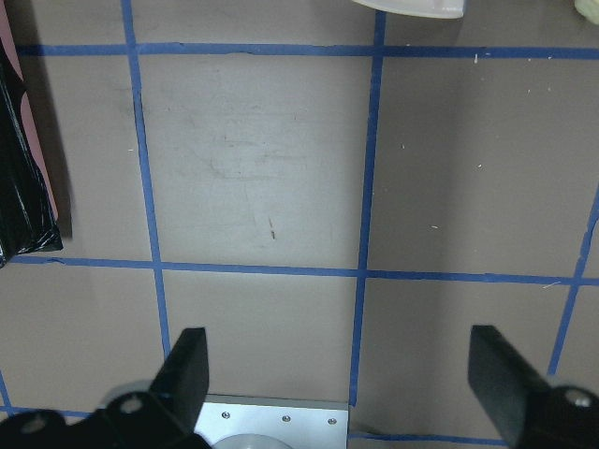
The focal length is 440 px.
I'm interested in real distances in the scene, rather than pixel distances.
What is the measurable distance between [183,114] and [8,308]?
345 millimetres

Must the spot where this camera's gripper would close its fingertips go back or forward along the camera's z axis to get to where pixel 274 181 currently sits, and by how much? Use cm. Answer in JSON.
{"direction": "forward", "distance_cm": 30.6}

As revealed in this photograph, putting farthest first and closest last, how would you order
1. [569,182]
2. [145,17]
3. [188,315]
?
[188,315] > [569,182] > [145,17]

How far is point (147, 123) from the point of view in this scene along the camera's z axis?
1.476ft

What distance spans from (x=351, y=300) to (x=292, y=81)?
25.4 cm

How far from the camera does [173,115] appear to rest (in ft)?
1.461

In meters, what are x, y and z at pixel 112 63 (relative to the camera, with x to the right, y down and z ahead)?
(-0.191, -0.158, 0.430)

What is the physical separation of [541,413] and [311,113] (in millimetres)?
386

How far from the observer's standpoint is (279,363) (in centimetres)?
55.4

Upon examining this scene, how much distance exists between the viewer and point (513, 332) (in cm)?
51.8

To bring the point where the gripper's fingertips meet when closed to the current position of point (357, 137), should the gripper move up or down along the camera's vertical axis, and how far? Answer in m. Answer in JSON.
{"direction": "up", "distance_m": 0.126}

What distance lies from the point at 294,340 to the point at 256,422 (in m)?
0.135

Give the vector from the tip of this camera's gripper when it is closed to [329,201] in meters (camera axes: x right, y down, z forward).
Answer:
(0.013, -0.062, 0.311)

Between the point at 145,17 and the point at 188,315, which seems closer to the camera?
the point at 145,17

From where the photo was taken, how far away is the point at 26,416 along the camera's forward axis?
90 mm

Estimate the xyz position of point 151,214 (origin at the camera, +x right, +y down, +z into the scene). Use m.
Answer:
(-0.173, -0.010, 0.487)

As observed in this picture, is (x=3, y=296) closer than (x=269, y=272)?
No

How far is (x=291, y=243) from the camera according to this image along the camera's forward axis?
0.491 metres

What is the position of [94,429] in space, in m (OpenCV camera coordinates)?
(-0.046, 0.045, 0.094)

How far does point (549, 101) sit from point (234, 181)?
324mm

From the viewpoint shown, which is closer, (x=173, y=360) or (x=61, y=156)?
(x=173, y=360)

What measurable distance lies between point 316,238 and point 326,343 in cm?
14.1

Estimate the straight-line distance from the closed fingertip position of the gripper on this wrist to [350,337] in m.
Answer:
0.389

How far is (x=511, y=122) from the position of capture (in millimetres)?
430

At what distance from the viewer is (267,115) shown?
0.440 metres

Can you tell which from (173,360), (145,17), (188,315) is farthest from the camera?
(188,315)

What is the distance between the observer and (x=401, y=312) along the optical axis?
1.693 feet
